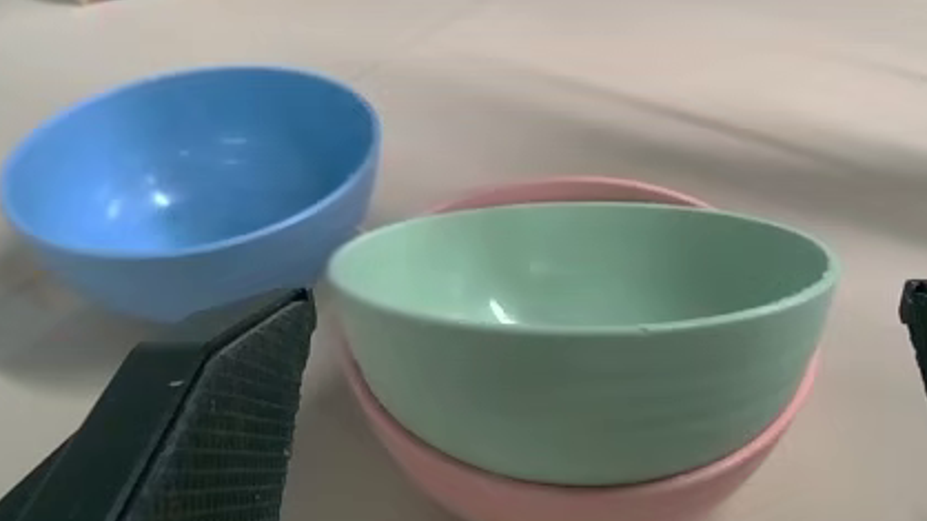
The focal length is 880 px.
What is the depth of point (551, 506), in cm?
20.0
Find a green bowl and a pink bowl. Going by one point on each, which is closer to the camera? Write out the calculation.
Green bowl: at (579, 335), depth ≈ 17.8 cm
Pink bowl: at (575, 499), depth ≈ 19.8 cm
Depths: 17.8 < 19.8
Closer to the camera: green bowl
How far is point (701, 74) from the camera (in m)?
0.491
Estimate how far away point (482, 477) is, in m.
0.202
